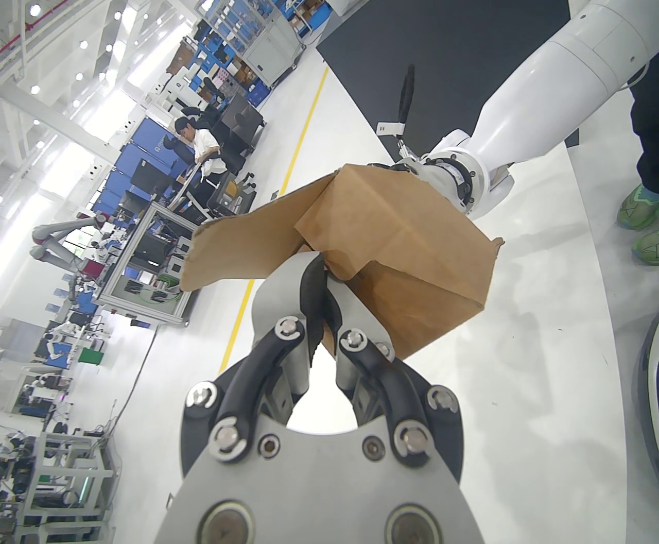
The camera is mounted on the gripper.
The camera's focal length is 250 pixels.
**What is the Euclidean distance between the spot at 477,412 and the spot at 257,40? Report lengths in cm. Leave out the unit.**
643.9

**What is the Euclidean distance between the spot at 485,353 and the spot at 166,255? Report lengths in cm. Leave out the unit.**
364.0

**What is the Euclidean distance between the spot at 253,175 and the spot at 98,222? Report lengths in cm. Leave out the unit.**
195.6

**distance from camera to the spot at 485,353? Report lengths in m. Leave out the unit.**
0.347

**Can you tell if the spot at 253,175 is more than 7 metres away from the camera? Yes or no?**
no

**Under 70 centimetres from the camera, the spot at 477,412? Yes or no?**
yes

